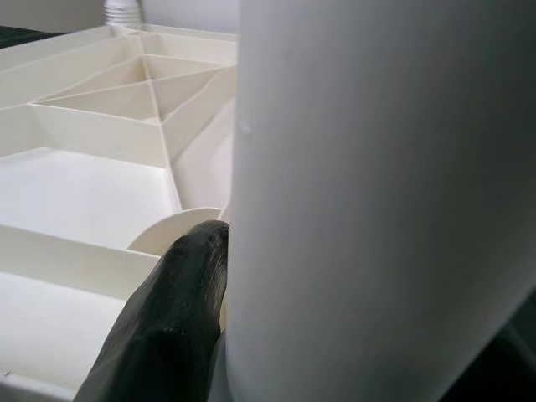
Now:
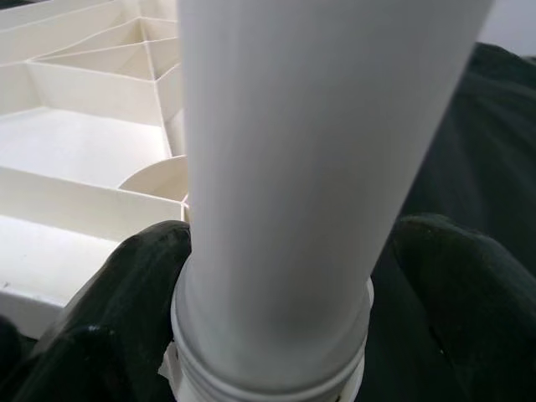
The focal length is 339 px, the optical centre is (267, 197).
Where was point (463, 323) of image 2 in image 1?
out of view
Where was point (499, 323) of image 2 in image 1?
out of view
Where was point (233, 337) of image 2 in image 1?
out of view
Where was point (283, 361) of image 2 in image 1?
out of view
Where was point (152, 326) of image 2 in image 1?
on the gripper
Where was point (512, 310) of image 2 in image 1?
out of view
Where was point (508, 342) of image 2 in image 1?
out of view
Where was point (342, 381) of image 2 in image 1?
out of view
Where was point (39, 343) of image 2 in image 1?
on the gripper
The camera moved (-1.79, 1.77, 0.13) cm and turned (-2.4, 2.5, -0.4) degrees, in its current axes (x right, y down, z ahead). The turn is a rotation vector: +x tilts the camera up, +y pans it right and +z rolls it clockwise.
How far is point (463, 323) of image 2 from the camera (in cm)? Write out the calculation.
In image 1: out of view, so can't triangulate
Depth: about 6.6 cm
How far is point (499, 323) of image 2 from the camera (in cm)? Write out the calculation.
In image 1: out of view, so can't triangulate
Depth: about 5.9 cm
